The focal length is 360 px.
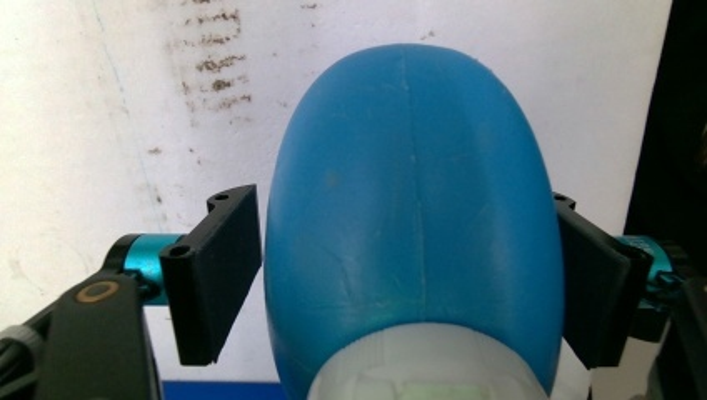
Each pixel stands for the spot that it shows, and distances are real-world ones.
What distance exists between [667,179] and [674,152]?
0.079 ft

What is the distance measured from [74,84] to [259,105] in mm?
109

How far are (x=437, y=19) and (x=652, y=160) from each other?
0.244m

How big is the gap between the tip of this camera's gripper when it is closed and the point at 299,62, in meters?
0.126

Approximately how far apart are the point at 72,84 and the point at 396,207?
234mm

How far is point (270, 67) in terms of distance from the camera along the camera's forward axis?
20.0 cm

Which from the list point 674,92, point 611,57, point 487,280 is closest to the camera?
point 487,280

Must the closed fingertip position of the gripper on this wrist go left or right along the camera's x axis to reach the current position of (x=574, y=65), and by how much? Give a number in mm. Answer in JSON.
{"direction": "right", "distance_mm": 109}

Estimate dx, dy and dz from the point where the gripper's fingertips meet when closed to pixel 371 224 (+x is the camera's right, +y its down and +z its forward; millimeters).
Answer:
(-7, -3, -49)

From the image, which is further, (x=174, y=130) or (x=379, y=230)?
(x=174, y=130)

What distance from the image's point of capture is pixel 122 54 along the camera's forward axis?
202 mm

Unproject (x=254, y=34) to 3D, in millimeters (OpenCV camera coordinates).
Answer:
(-54, -90, 195)

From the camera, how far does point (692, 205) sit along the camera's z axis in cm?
31.0

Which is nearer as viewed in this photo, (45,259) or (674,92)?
(45,259)

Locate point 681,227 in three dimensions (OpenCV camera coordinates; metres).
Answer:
(0.291, 0.024, 0.319)

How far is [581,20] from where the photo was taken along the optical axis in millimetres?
186

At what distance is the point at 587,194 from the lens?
215 millimetres

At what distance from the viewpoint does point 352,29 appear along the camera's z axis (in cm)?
19.2

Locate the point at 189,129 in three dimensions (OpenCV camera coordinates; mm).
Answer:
(-98, -42, 214)

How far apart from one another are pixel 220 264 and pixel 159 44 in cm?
17.2

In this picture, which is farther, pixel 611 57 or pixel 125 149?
pixel 125 149

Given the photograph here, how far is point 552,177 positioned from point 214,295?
20.3 cm

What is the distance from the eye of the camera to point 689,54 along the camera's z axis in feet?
0.870

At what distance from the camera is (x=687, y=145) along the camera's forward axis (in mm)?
290

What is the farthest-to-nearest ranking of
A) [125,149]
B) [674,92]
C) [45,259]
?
[674,92]
[45,259]
[125,149]

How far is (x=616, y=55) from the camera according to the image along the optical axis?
19.0 cm

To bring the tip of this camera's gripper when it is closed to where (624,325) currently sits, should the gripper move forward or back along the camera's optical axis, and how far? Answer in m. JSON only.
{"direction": "back", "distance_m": 0.039}
